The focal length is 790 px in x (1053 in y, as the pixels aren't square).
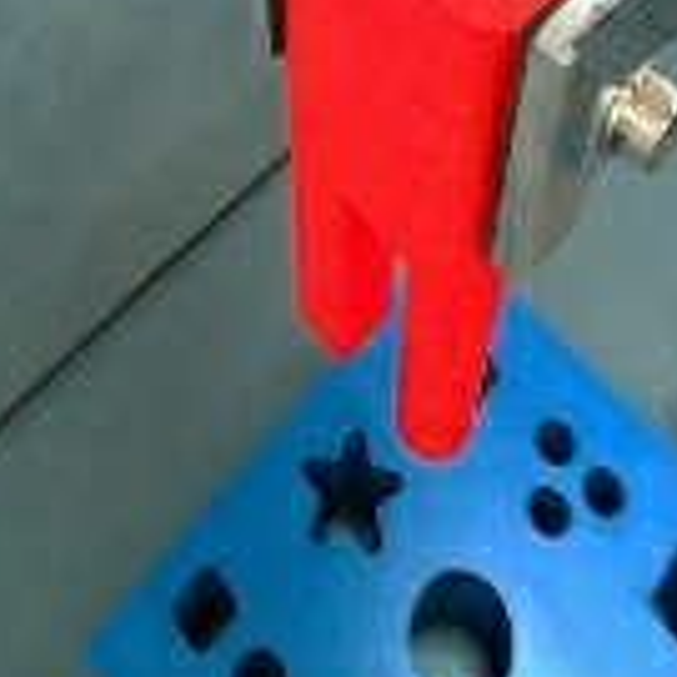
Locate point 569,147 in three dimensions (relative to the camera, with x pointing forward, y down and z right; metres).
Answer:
(0.121, -0.022, 0.036)

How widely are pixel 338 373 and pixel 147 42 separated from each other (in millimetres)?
186

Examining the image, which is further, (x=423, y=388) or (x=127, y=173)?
(x=127, y=173)

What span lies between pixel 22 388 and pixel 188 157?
133 millimetres

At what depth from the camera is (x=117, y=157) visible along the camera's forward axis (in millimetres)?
437

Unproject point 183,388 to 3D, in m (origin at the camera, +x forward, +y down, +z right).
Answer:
(0.432, 0.020, -0.084)

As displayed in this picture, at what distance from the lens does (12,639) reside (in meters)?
0.377

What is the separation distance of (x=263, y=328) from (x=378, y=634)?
16.5cm

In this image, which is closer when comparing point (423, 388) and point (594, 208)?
point (423, 388)

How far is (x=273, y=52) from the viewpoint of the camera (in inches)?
6.27

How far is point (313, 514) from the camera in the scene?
0.348m

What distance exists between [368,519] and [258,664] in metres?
0.081

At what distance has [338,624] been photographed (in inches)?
12.92

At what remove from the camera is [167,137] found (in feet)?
1.484

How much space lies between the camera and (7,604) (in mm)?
384

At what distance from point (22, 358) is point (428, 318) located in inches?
12.53

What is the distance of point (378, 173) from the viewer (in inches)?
5.98

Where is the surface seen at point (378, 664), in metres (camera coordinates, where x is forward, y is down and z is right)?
(0.321, 0.098, 0.016)

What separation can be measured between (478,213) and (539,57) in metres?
0.030

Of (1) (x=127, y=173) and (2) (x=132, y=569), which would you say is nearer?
(2) (x=132, y=569)

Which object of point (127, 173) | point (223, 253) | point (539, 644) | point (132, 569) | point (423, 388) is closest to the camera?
point (423, 388)

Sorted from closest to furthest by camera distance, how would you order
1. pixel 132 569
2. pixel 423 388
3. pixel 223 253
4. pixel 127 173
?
pixel 423 388, pixel 132 569, pixel 127 173, pixel 223 253

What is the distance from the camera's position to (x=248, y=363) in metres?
0.439
